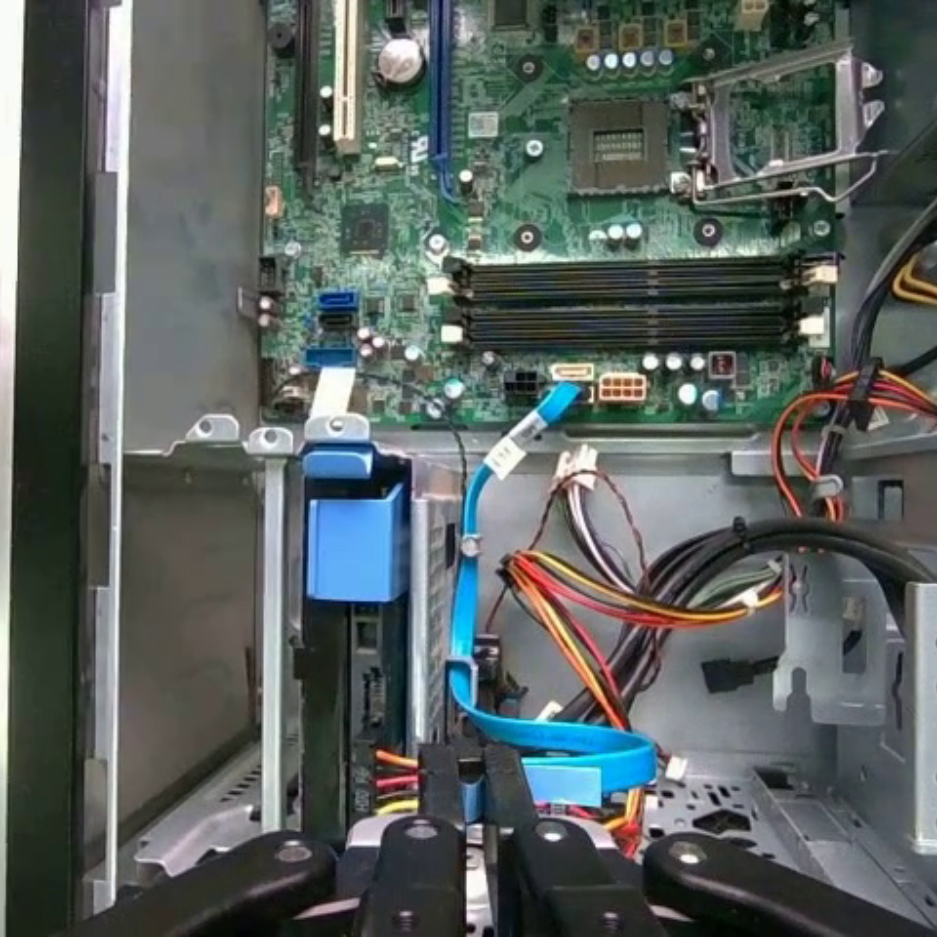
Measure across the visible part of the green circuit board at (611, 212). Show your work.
Real size ≈ 24.2 cm
Opposite edges: (266, 212), (834, 212)
Size in the image = 834 - 266 = 568 px
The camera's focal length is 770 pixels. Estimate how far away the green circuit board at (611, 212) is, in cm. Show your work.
Depth = focal length × real size / size in the image = 770 × 24.2 / 568 = 32.8 cm
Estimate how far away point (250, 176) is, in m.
0.347
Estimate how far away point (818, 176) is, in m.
0.302
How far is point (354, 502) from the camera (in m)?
0.200
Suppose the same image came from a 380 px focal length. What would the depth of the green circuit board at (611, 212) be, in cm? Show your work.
Depth = focal length × real size / size in the image = 380 × 24.2 / 568 = 16.2 cm
